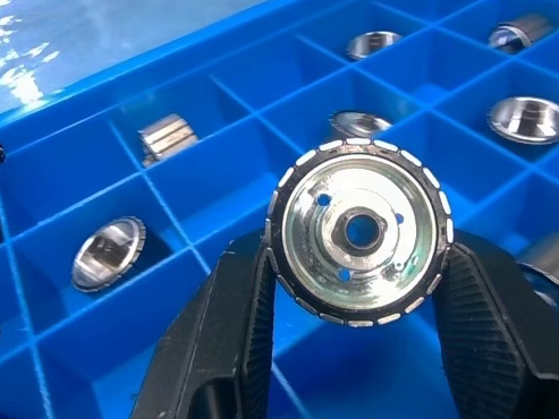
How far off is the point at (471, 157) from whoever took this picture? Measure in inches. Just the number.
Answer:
7.1
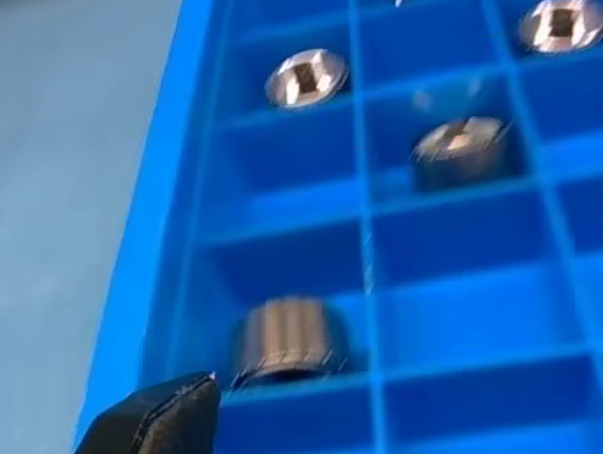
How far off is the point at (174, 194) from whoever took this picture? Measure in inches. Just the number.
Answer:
7.9
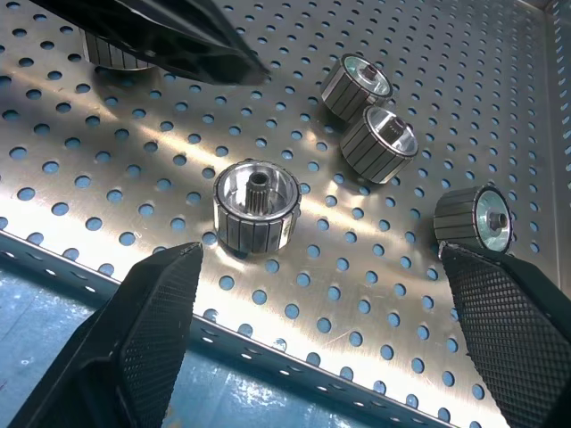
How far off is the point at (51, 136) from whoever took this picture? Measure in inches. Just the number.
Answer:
6.5
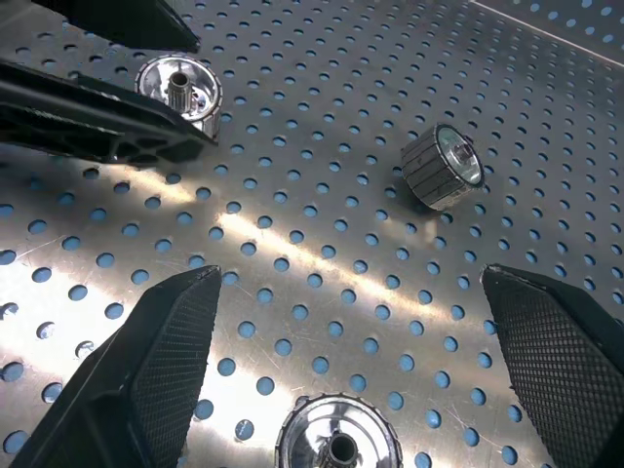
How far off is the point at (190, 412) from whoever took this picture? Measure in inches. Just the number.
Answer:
3.2
